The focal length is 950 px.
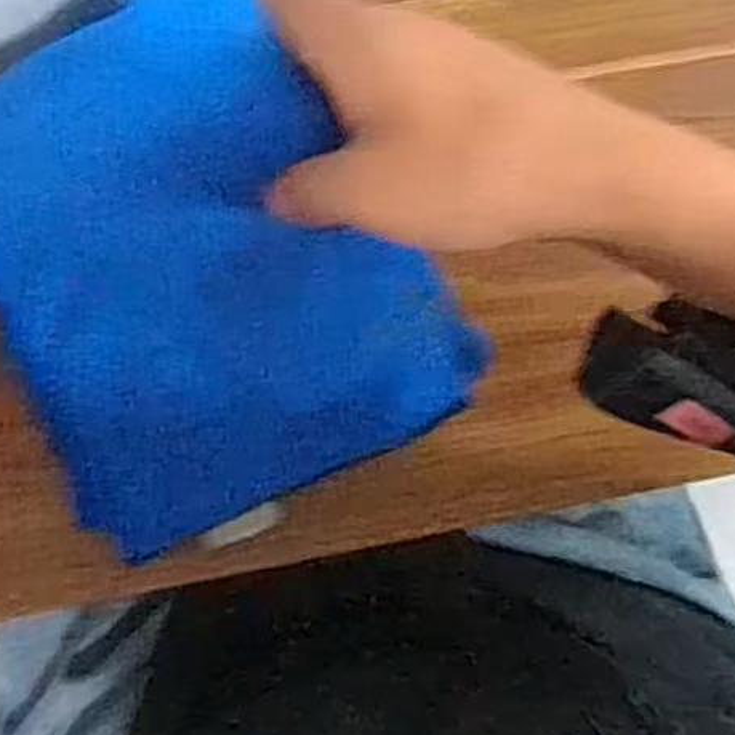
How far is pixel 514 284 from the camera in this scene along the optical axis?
0.39 meters

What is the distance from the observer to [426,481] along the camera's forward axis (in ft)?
1.31

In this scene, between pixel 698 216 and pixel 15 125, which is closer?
pixel 698 216

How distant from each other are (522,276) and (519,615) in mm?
160

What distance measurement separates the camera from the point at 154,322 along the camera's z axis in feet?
1.15

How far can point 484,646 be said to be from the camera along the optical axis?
0.43m

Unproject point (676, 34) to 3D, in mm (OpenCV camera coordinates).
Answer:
(134, -145, 408)

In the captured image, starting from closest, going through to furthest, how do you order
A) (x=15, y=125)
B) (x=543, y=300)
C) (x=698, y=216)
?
(x=698, y=216), (x=15, y=125), (x=543, y=300)

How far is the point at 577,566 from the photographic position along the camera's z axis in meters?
0.50

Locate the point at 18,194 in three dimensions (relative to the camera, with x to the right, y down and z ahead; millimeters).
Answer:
(-126, -62, 333)

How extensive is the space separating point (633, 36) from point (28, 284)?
0.27 meters

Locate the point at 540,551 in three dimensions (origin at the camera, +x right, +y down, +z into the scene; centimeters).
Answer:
(8.6, 9.1, 50.2)

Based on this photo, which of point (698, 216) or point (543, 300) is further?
point (543, 300)

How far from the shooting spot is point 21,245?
342mm

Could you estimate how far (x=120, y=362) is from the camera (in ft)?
1.18

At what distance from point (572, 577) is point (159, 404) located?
24.4cm

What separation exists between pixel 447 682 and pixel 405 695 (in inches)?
0.73

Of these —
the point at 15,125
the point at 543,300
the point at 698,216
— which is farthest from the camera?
the point at 543,300

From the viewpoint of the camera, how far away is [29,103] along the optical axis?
316 mm

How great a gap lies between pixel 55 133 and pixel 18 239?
0.04m

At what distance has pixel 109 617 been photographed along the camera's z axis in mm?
495
